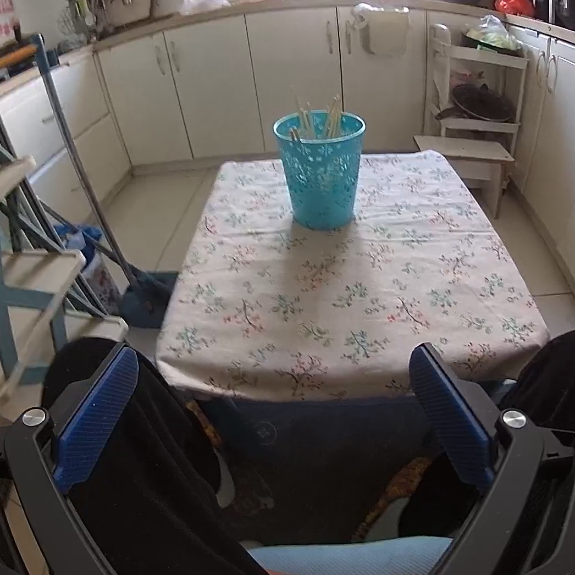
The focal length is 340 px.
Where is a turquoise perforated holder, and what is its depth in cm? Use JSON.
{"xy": [319, 169], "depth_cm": 45.6}
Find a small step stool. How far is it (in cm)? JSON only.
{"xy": [466, 158], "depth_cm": 102.4}
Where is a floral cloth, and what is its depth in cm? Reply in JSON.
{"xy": [346, 296], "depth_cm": 42.8}
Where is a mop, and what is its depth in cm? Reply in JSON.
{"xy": [93, 202], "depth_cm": 66.5}
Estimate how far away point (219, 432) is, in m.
0.565
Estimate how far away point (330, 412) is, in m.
0.717
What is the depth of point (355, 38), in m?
1.143
